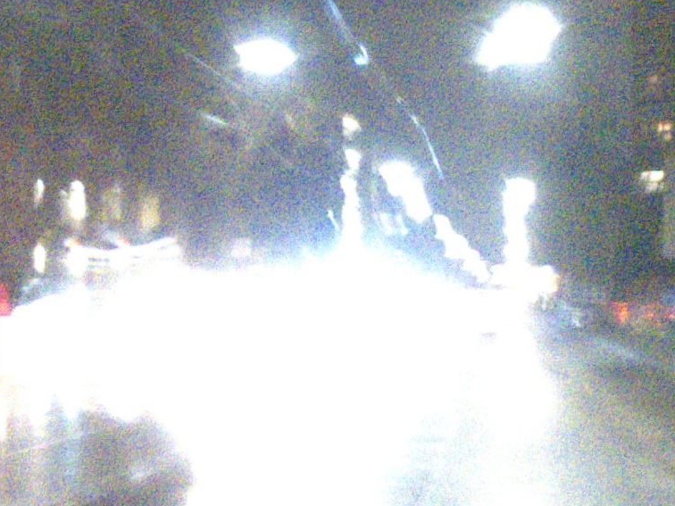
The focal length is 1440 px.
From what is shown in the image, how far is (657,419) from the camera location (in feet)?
58.7

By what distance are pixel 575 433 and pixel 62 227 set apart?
60.8m

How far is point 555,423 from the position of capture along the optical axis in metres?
16.8

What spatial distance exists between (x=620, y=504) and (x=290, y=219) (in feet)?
208

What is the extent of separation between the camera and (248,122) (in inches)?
2174

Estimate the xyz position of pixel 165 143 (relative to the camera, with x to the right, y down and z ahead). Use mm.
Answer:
(-5655, -3451, 47862)

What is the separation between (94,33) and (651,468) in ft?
89.5

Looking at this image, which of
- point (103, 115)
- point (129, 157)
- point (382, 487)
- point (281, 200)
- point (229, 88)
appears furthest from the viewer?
point (281, 200)

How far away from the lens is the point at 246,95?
54.8m

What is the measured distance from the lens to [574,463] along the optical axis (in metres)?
13.6

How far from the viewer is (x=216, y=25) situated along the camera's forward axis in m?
36.2

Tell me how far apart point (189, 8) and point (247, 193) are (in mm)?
21469

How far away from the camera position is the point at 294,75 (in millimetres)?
54048

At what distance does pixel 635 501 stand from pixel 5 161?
2036 inches

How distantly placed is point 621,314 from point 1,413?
138ft

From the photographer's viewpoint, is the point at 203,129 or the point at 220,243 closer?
the point at 203,129

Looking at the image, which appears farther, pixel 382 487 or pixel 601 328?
pixel 601 328

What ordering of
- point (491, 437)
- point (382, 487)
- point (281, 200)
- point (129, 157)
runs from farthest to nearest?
point (281, 200) > point (129, 157) > point (491, 437) > point (382, 487)

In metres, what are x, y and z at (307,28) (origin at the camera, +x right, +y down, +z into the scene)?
(-0.81, -5.86, 39.63)

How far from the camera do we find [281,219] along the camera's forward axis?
73757mm

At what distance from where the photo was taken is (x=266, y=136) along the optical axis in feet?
175

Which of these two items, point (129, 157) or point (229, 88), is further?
point (229, 88)

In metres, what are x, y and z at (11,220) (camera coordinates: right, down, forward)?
(-13.52, -1.26, 60.31)
